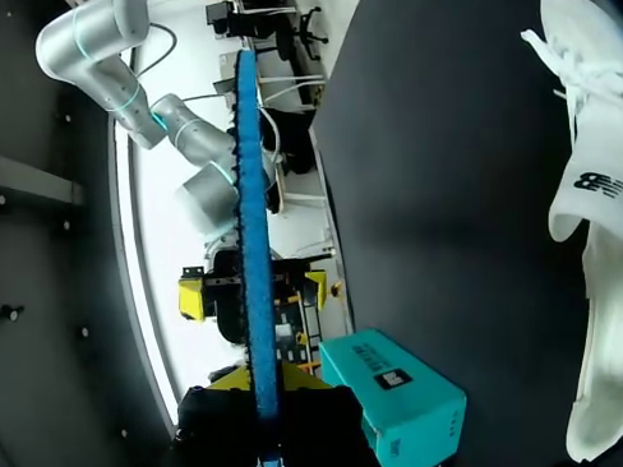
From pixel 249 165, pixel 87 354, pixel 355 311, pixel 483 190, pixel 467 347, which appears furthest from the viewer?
pixel 87 354

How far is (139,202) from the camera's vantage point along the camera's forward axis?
286.3 cm

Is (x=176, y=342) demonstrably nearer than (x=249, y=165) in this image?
No

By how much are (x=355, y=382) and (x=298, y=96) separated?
3.60 meters

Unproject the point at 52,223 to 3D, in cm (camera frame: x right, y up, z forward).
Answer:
(-279.4, 19.5, 193.9)

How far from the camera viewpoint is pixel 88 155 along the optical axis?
2.42m

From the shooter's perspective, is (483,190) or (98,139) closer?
(483,190)

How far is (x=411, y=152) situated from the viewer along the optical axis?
0.40 metres

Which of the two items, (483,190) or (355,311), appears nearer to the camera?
(483,190)

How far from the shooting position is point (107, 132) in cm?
249.0

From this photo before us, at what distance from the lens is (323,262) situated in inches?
127.10

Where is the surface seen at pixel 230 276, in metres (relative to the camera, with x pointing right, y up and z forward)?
(-0.082, -0.043, 0.262)

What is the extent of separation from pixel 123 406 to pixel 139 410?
233mm

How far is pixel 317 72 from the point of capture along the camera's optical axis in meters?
2.83

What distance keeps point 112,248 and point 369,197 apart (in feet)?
10.00

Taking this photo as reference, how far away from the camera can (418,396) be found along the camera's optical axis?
335mm

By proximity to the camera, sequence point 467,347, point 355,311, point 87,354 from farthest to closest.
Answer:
point 87,354 → point 355,311 → point 467,347

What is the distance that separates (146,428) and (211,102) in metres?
4.48

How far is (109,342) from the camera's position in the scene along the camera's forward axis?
92.83 inches

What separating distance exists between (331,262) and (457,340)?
9.553 ft

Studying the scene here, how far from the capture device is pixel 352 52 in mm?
485

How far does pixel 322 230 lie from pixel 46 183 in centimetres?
312.4

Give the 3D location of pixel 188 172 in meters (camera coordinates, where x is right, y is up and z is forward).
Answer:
(-1.463, 0.765, 2.971)
